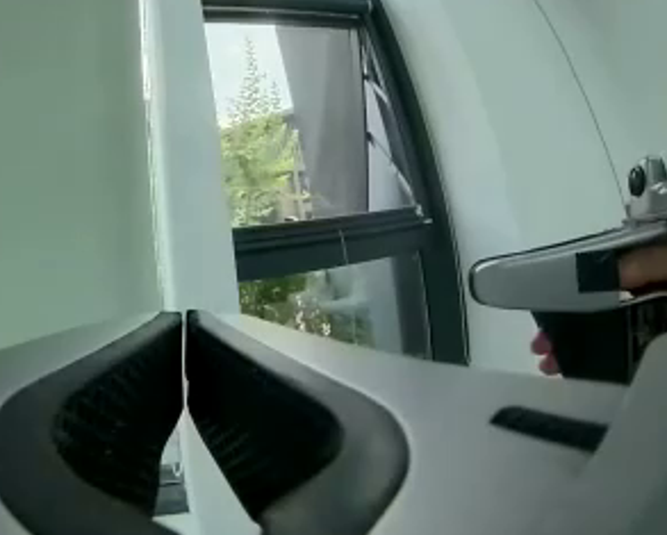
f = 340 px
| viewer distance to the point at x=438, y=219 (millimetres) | 1300 |
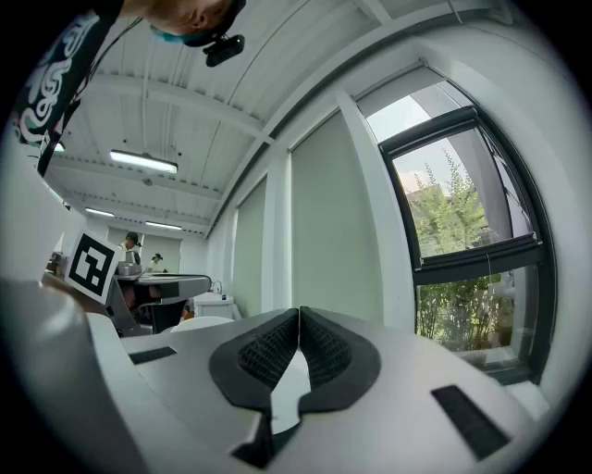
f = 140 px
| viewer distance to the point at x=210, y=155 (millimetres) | 1935 |
